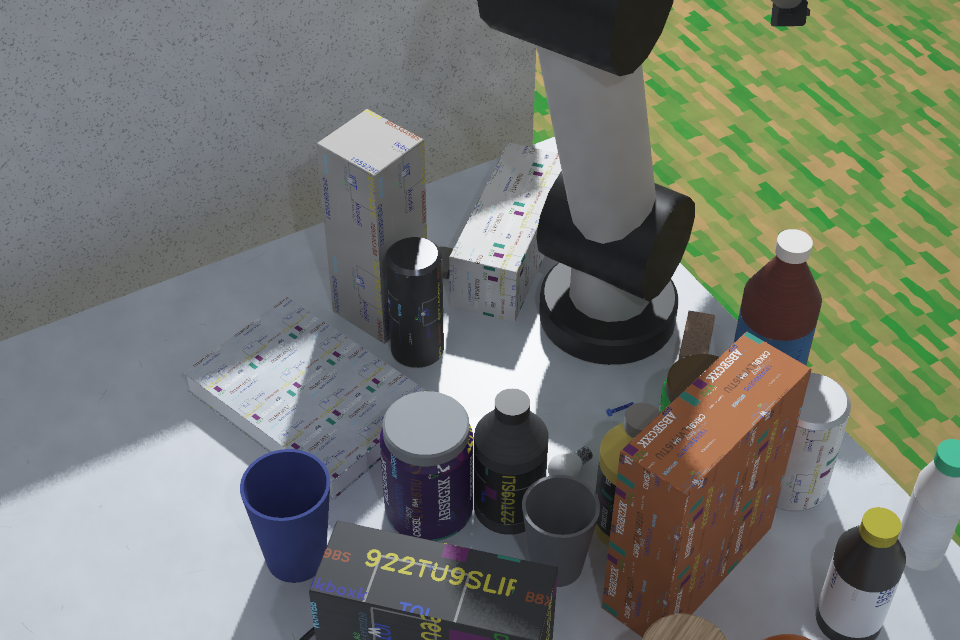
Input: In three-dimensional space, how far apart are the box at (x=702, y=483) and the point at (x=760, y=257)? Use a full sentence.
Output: Between the box at (x=702, y=483) and the point at (x=760, y=257), the distance is 1598 millimetres.
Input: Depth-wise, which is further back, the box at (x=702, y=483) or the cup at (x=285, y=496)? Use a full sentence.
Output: Out of the box at (x=702, y=483) and the cup at (x=285, y=496), the one further from the camera is the cup.
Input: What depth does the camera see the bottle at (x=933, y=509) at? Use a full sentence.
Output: The z-distance from the camera to the bottle at (x=933, y=509) is 1186 millimetres.
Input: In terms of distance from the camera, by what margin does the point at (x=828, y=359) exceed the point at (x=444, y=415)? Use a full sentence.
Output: From the viewpoint, the point at (x=828, y=359) is farther than the point at (x=444, y=415) by approximately 1209 millimetres.
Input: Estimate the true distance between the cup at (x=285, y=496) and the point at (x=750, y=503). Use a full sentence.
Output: The distance from the cup at (x=285, y=496) to the point at (x=750, y=503) is 397 millimetres.
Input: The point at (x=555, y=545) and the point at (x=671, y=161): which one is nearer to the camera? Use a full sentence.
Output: Between the point at (x=555, y=545) and the point at (x=671, y=161), the one closer to the camera is the point at (x=555, y=545).
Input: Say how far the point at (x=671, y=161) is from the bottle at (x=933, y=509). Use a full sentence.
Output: Measured in 3D, the distance from the point at (x=671, y=161) to the bottle at (x=933, y=509) is 1663 millimetres.
